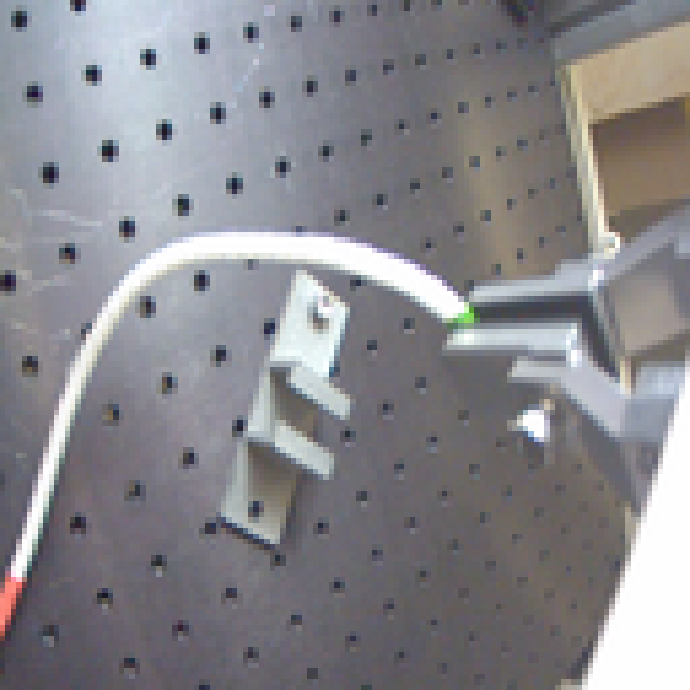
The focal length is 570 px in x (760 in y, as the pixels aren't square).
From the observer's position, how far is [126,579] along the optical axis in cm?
20.6

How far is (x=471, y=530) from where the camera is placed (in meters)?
0.317

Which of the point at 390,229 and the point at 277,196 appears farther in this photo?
the point at 390,229

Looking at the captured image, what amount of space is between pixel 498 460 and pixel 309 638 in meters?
0.142

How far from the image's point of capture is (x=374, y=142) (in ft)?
0.908

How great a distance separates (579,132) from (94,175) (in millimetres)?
360

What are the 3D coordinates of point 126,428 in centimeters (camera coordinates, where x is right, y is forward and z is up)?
(-8.7, 20.8, -2.3)

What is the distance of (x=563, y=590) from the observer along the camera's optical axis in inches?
14.74

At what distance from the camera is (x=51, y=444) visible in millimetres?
173

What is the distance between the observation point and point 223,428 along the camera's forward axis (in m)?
0.232

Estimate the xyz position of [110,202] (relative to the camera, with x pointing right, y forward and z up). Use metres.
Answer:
(-0.093, 0.204, 0.043)

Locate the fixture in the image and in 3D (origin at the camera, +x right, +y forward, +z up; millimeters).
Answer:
[293, 406], at (-25, 247, -19)

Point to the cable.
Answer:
(272, 256)

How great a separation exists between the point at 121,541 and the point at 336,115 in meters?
0.174

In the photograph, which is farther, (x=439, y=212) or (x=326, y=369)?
(x=439, y=212)

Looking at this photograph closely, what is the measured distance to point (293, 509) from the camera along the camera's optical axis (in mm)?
251

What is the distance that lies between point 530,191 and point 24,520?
0.320 meters

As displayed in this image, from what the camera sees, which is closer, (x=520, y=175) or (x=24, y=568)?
(x=24, y=568)

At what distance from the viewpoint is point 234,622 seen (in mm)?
233
